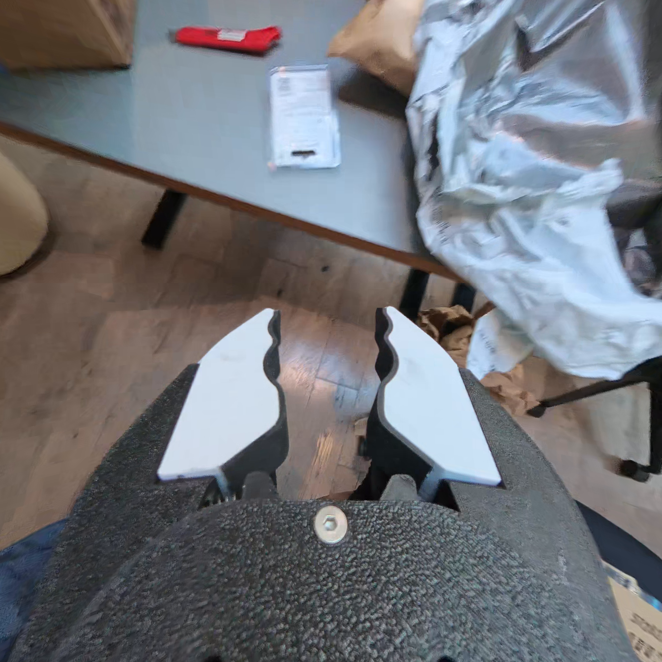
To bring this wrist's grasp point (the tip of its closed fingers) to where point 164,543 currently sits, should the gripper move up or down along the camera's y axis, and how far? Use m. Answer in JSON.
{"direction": "down", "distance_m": 0.045}

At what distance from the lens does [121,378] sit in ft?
3.31

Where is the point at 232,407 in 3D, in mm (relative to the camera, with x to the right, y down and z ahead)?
(-27, 21, 76)

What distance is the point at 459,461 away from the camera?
6.4 centimetres

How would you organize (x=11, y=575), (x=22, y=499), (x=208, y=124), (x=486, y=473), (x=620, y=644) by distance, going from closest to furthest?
1. (x=620, y=644)
2. (x=486, y=473)
3. (x=11, y=575)
4. (x=208, y=124)
5. (x=22, y=499)

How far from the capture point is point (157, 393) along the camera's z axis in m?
1.00

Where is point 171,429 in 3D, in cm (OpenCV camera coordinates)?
(-4.0, 2.5, 7.0)

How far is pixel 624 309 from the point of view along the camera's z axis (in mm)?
205

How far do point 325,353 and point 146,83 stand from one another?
2.690 feet

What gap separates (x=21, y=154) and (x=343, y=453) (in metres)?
1.78

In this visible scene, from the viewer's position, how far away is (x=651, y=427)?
0.90m

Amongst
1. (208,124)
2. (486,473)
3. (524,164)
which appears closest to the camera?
(486,473)

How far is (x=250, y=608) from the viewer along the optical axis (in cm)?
4.1

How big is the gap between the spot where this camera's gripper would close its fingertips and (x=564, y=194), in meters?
0.22

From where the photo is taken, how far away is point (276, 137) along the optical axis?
36.6 cm

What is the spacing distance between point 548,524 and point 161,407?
9.3 cm

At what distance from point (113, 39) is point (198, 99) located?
109mm

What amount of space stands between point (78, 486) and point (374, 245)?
125.9cm

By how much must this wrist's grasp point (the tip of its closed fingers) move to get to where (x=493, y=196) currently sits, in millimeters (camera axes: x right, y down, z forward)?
(138, -105, 91)

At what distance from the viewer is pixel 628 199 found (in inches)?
11.37

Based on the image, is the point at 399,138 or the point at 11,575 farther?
the point at 399,138

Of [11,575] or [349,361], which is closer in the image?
[11,575]

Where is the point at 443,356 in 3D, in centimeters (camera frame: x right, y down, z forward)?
(3.9, 0.9, 9.7)

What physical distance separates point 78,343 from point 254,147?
43.24 inches

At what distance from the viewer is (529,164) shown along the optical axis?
0.31m

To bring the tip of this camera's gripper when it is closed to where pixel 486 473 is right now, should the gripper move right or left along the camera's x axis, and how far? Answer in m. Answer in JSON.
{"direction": "right", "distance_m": 0.035}

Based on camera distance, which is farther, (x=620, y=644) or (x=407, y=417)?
(x=407, y=417)
